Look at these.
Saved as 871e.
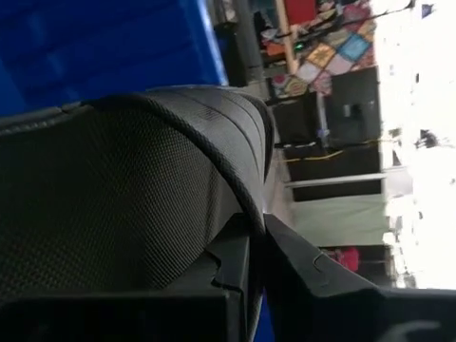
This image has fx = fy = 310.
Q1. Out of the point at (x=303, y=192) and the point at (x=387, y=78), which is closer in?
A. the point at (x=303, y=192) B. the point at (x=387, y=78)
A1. B.

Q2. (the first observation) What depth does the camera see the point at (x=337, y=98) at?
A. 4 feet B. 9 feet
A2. B.

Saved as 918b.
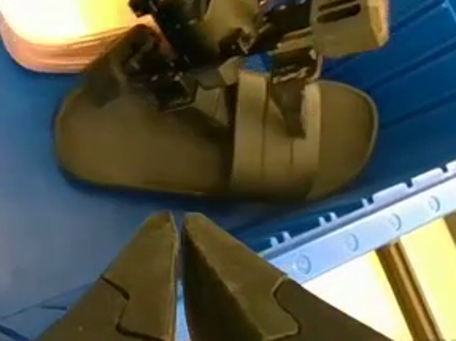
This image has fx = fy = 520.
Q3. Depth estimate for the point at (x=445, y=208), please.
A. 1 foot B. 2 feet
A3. A.

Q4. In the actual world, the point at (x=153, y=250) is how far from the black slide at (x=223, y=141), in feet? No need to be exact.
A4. 1 foot

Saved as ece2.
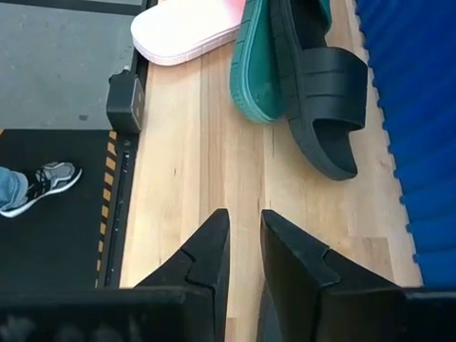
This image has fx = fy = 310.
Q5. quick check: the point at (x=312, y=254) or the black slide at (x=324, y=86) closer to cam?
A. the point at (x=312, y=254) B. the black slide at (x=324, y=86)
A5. A.

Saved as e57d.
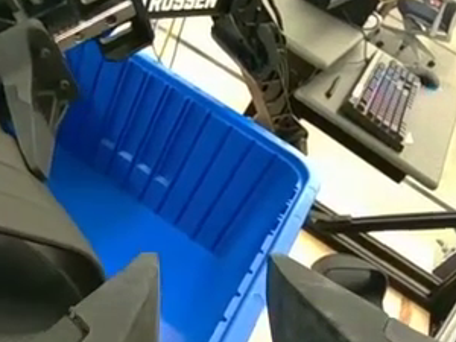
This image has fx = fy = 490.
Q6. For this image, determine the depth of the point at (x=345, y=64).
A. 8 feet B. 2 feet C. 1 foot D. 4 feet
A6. D.

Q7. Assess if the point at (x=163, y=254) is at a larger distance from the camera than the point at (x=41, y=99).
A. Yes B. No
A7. A.

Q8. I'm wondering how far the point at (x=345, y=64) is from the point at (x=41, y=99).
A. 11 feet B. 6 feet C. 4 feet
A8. C.

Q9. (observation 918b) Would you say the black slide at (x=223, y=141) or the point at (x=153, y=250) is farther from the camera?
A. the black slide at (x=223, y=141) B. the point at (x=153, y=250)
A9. A.

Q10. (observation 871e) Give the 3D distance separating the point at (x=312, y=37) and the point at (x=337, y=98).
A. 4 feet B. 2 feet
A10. B.

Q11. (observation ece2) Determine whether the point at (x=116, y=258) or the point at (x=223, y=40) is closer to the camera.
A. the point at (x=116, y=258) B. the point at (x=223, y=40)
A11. A.

